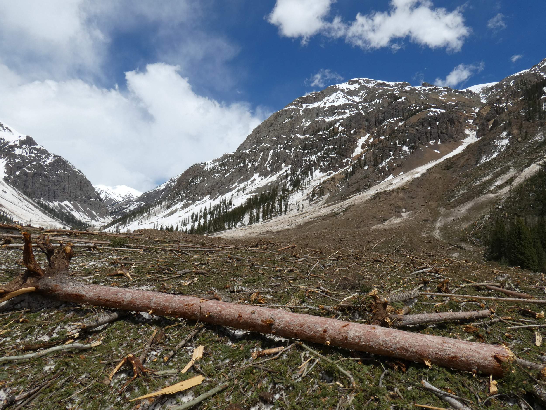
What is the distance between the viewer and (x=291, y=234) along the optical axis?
1553 inches

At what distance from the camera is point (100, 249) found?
9086 millimetres

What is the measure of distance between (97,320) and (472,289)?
10.9 meters

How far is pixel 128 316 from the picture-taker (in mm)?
4660

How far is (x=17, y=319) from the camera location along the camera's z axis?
416cm

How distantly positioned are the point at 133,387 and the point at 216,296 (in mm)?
2216

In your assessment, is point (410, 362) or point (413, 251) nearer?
point (410, 362)

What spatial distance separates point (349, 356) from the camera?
3758mm

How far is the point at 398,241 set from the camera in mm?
23016

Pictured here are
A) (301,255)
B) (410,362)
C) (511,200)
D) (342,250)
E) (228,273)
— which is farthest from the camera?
(511,200)

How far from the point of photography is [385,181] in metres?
68.1

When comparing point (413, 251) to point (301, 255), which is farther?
point (413, 251)

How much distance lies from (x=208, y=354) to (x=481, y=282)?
1069 cm

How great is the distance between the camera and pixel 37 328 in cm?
403

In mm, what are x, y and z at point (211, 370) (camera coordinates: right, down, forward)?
(-945, 2541, 3424)

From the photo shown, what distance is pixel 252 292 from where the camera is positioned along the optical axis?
6.21 meters

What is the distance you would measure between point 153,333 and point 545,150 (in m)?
58.2

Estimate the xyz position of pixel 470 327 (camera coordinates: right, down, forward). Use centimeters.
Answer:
(412, 255, 465)

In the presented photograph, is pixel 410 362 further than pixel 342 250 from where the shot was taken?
No

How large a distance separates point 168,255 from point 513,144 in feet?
231

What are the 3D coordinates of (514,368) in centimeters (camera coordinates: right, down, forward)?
(326, 220, 301)

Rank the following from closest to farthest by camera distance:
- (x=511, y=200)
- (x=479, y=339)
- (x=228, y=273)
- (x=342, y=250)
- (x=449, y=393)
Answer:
(x=449, y=393)
(x=479, y=339)
(x=228, y=273)
(x=342, y=250)
(x=511, y=200)

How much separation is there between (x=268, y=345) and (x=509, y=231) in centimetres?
2428
